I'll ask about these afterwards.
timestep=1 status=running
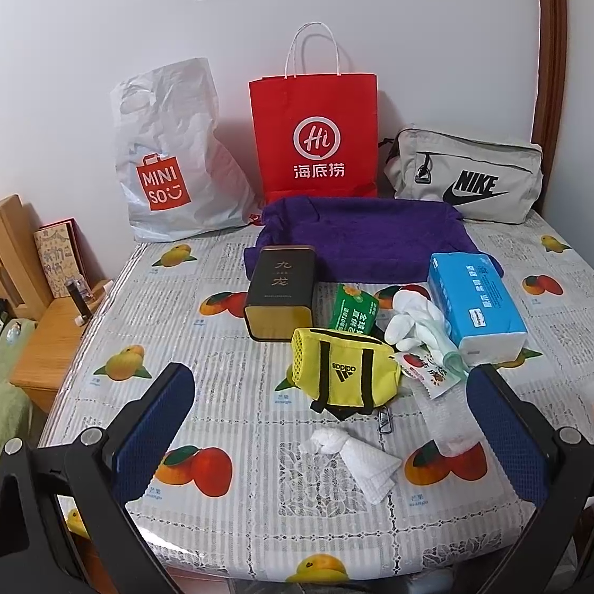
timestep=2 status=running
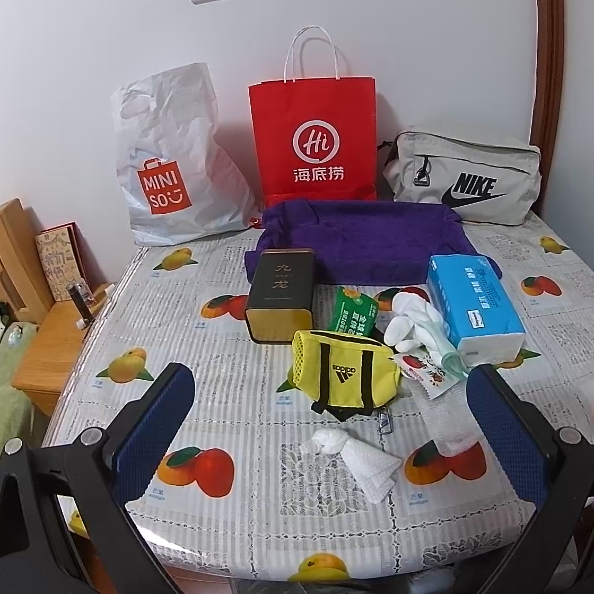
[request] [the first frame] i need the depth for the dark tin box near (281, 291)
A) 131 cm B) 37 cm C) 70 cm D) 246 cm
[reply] B) 37 cm
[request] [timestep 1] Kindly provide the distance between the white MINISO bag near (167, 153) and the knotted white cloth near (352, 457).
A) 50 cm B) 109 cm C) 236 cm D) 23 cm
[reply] A) 50 cm
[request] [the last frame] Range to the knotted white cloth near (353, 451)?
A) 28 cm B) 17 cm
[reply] A) 28 cm
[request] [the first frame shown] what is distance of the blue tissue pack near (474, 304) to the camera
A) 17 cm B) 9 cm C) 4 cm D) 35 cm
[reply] D) 35 cm
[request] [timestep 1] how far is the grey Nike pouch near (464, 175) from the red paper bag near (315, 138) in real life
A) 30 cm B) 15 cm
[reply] A) 30 cm
